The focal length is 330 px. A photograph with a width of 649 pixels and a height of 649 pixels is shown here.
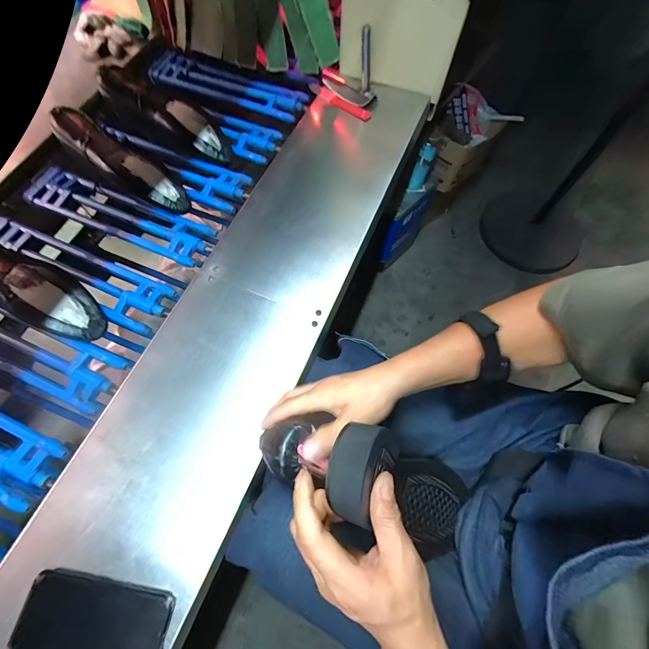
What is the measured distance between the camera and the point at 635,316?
25.1 centimetres

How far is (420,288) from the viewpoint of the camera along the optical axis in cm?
151.6

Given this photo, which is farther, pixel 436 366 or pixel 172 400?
pixel 172 400

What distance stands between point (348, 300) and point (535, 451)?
101.3cm

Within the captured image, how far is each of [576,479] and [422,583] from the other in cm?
13.5

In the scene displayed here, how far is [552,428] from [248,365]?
0.398 meters

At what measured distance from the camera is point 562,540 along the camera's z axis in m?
0.248

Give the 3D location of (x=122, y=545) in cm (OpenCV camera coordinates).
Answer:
(-25.0, 27.3, 40.2)

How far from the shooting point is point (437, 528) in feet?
1.233

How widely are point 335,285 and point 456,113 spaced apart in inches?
58.87

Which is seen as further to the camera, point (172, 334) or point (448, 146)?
point (448, 146)

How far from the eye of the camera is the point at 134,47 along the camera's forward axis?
89.0cm

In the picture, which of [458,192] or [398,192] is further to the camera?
[458,192]

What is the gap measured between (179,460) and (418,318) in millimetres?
1227

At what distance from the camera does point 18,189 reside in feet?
2.261

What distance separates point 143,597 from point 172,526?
0.073 metres

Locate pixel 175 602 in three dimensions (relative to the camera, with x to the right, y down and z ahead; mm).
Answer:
(-174, 325, 380)

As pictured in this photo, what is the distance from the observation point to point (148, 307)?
0.572 meters

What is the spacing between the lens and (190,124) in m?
0.695

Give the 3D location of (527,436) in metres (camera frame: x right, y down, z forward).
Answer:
(0.241, 0.133, 0.387)

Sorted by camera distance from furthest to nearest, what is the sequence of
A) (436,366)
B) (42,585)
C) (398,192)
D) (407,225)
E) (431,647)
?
(407,225) > (398,192) > (42,585) > (436,366) > (431,647)

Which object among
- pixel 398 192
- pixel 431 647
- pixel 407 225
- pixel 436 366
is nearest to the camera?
pixel 431 647

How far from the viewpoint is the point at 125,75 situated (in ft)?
2.270
